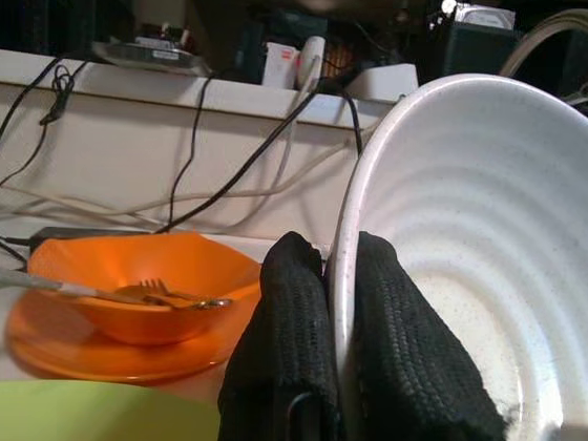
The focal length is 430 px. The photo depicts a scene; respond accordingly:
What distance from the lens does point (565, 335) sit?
15.8cm

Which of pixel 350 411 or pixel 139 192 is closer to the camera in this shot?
pixel 350 411

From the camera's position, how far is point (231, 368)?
0.212ft

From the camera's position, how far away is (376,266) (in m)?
0.075

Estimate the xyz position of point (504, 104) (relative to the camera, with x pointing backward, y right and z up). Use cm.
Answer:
(-13.5, 6.9, 3.8)

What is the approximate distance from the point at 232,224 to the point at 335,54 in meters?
0.269

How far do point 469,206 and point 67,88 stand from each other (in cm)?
48.2

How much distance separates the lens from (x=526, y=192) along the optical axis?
0.524 feet

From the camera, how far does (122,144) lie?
54.1 centimetres

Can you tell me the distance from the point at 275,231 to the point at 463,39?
40.0 centimetres

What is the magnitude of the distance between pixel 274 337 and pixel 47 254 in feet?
1.156

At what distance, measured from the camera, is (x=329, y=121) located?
1.760ft

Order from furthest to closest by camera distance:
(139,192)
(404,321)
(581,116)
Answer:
(139,192) > (581,116) > (404,321)

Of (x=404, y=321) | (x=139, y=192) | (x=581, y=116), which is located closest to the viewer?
(x=404, y=321)

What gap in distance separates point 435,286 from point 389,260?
8.6 cm

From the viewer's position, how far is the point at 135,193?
560 mm

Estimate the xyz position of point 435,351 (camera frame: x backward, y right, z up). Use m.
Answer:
(-0.060, 0.021, -0.019)

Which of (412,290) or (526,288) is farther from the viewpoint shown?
(526,288)

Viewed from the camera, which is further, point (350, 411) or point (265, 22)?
point (265, 22)

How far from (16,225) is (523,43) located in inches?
25.30

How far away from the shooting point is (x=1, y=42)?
543 mm

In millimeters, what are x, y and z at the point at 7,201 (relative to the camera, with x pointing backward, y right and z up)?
(-540, -372, 25)

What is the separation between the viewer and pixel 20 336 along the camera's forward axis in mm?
310
